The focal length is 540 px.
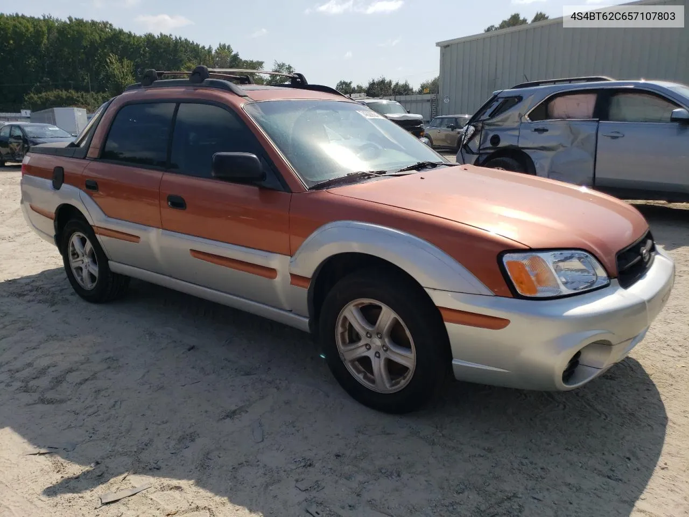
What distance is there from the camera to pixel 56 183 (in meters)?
4.63

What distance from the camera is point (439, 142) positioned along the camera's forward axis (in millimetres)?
20234

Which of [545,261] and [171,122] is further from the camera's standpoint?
[171,122]

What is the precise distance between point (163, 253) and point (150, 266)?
277mm

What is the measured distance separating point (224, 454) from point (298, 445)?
1.16ft

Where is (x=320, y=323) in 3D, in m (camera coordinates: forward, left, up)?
(3.00, 0.13, -0.36)

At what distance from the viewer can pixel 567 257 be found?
2.45 metres

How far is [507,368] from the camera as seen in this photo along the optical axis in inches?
96.2

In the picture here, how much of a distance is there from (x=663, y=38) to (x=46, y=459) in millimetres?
20021

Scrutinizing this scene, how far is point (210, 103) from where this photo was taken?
11.9ft

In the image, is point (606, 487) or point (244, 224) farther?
point (244, 224)

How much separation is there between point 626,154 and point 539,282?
556 centimetres

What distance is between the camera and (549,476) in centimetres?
236

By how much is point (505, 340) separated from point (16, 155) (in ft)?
60.1

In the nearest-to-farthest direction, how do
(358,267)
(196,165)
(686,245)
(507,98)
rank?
(358,267) → (196,165) → (686,245) → (507,98)

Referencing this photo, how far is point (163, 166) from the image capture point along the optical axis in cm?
384

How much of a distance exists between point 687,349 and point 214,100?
11.4 ft

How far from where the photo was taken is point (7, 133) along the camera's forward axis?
55.4 feet

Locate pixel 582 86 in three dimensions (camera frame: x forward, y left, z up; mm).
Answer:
(7359, -3223, 2325)

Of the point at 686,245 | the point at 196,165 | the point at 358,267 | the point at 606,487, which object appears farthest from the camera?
the point at 686,245

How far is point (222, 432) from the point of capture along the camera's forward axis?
2.77 m

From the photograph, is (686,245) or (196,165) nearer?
(196,165)

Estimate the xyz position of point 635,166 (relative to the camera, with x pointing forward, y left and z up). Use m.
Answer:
(6.91, -3.71, 1.17)
